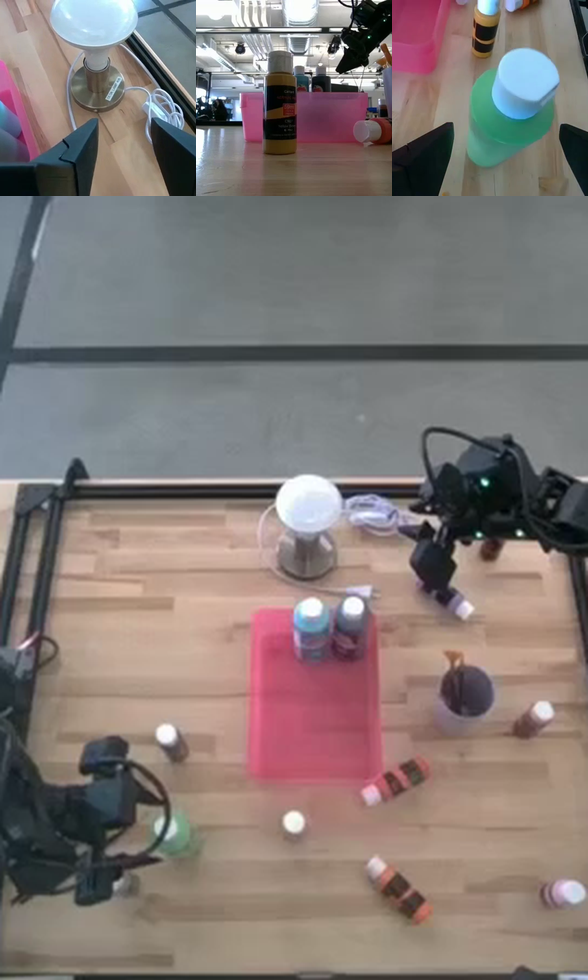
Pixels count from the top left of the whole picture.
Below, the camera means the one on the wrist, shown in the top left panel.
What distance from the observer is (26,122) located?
0.913 ft

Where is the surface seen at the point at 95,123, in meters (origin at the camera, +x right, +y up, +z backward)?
(-0.001, -0.014, -0.096)

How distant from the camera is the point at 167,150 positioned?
80 millimetres

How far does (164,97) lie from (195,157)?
0.834ft

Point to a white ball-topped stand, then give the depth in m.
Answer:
(93, 32), 0.173 m

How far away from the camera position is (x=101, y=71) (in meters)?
0.259

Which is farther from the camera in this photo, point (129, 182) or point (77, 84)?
point (77, 84)

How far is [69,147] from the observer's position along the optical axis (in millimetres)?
69

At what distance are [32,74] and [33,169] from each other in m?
0.344

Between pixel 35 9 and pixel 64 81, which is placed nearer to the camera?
pixel 64 81

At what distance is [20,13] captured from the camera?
0.445 meters

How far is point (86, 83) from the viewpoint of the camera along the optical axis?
0.318 meters

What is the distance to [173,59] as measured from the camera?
1.476 m

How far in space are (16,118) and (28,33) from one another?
0.225 metres

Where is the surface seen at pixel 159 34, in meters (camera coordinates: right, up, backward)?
(0.582, 0.591, -1.618)

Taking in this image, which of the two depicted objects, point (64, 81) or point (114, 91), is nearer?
point (114, 91)

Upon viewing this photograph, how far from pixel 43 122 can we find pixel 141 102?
0.173m

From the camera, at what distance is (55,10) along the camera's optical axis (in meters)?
0.192
